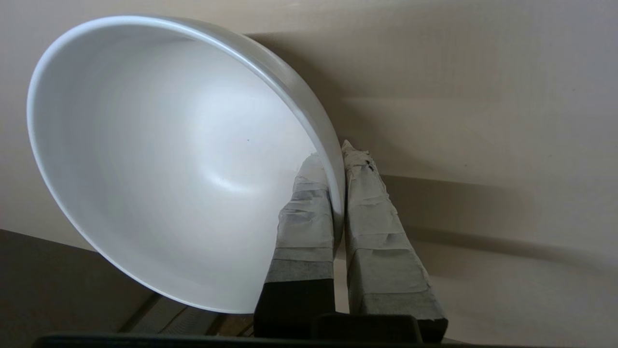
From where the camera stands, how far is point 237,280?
226 millimetres

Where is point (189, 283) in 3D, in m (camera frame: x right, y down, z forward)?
(-0.089, 0.079, 0.226)

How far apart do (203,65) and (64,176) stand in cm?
11.6

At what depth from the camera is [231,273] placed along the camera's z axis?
229 mm

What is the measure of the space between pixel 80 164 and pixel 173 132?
6.2cm

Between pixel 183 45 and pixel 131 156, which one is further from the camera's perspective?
pixel 131 156

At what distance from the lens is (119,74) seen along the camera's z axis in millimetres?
188

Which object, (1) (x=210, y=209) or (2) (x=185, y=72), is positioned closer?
(2) (x=185, y=72)

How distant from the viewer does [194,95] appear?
8.31 inches

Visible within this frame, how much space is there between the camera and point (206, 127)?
0.735 feet

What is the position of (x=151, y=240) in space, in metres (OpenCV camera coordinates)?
(-0.120, 0.049, 0.232)

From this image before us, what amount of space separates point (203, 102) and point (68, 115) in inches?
3.17

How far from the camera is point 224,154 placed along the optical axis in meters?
0.23

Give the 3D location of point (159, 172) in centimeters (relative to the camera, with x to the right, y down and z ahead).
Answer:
(-11.4, -0.2, 23.2)

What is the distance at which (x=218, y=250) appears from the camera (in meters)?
0.24

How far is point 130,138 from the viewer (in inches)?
8.53

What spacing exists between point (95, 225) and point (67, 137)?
0.06 meters

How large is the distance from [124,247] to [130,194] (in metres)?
0.04

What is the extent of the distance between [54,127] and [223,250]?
0.13 metres

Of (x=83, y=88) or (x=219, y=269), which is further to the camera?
(x=219, y=269)

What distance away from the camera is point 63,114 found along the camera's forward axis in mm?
187
